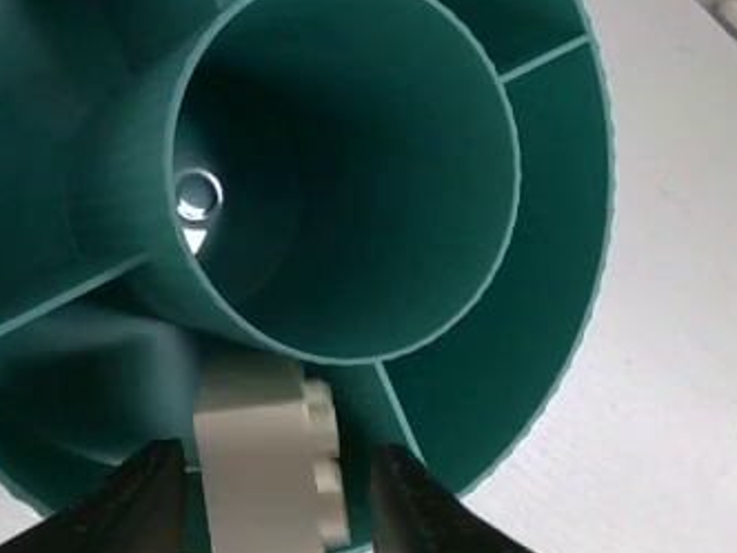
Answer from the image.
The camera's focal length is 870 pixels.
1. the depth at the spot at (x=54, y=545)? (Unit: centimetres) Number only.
9.2
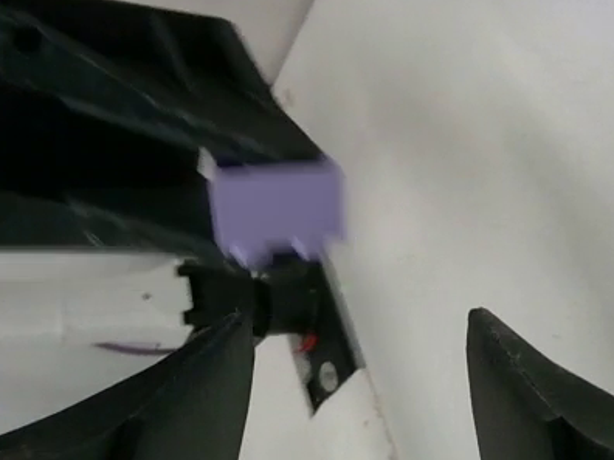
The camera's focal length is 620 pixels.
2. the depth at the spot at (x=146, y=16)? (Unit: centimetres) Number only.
20.3
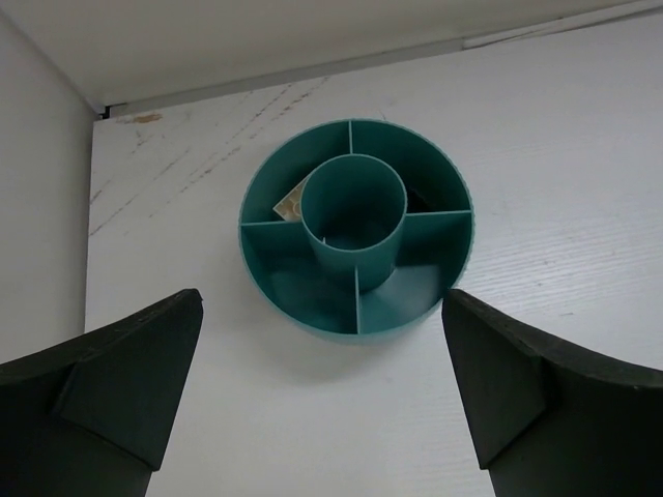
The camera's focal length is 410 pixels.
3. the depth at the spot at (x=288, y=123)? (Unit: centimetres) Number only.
39.5
